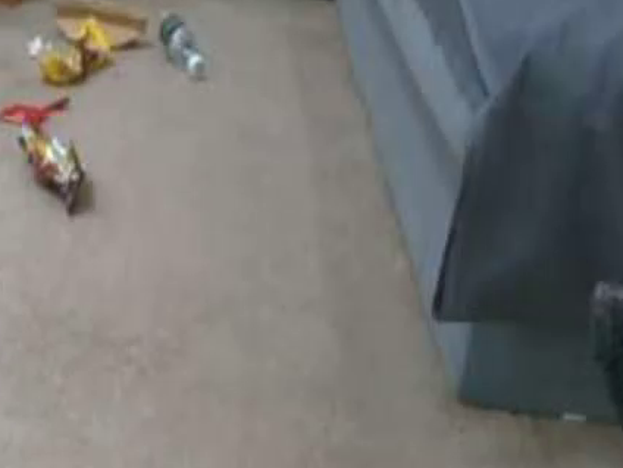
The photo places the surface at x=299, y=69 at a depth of 153.4 cm.
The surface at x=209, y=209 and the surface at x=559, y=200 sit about 52.5 cm from each other.
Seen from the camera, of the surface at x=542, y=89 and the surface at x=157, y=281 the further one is the surface at x=157, y=281.
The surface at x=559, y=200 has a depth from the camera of 60.3 cm.
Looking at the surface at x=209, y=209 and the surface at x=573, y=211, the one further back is the surface at x=209, y=209.
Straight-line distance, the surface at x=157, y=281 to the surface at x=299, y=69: 77.0 cm.
